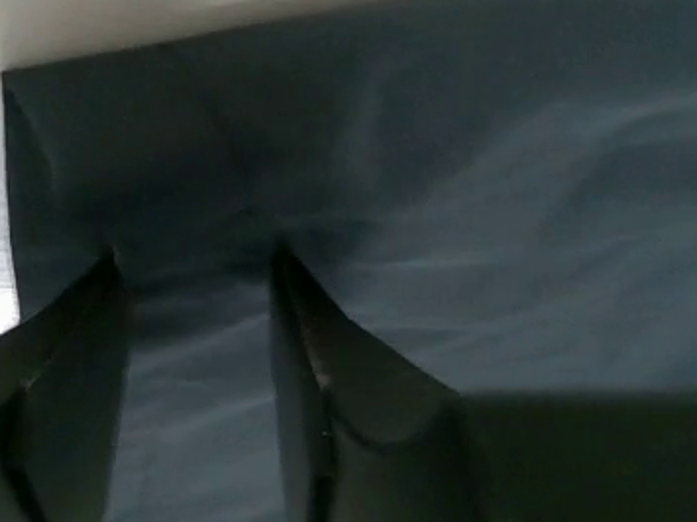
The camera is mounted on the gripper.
- Work out how far the shorts located at (495, 199) is from the camera's viewpoint. [metres]
= 0.143
- I need to know: is the surface at (503, 332) nearer the camera than the surface at (6, 261) is?
= Nope.
- camera to the surface at (588, 236) distance pls
[metres]
= 0.161
